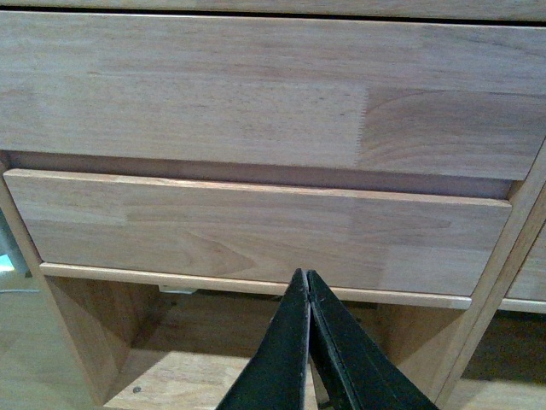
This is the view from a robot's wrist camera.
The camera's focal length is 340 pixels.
The drawer fronts at (257,231) have a depth from the camera of 38.6 centimeters.
The photo places point (341,119) at a depth of 30.8 centimeters.
The distance between the camera and point (70,352) comes out to 54.8 centimeters.
Of the two, point (223,280) and point (78,136), the farther is point (223,280).
Measured from the camera, the closer of point (112,395) and point (28,40) is point (28,40).
